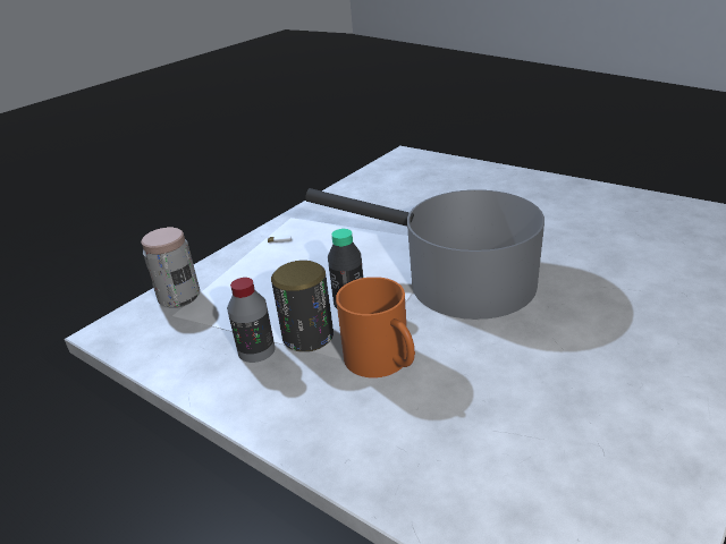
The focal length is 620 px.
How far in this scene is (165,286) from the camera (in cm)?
95.6

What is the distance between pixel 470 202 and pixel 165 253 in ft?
1.596

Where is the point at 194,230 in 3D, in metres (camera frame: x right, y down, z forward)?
(-0.741, -0.182, 2.715)

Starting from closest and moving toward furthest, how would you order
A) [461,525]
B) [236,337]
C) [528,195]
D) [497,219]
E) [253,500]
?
[461,525] < [236,337] < [497,219] < [528,195] < [253,500]

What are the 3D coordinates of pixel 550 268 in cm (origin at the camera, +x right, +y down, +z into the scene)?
(30.2, -0.6, 99.4)

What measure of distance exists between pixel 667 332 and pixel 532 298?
18.6cm

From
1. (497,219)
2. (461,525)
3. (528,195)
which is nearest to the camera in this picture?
(461,525)

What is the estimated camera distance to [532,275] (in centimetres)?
89.2

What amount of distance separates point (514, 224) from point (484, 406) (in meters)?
0.353

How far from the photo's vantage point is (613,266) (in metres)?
0.981

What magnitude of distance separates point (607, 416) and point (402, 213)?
1.346 ft

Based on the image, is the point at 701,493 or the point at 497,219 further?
the point at 497,219

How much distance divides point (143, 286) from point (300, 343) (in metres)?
1.673

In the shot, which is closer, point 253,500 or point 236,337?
point 236,337

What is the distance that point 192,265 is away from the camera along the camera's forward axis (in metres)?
0.976

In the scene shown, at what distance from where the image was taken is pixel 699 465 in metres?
0.646

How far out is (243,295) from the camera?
806 millimetres

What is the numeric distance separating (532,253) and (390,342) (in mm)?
249

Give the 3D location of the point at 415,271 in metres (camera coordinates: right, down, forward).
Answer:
(0.079, -0.001, 0.922)

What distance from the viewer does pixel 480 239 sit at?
1.036m

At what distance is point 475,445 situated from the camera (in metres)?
0.693

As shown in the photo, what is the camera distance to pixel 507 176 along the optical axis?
1315mm

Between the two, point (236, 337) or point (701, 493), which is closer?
point (701, 493)
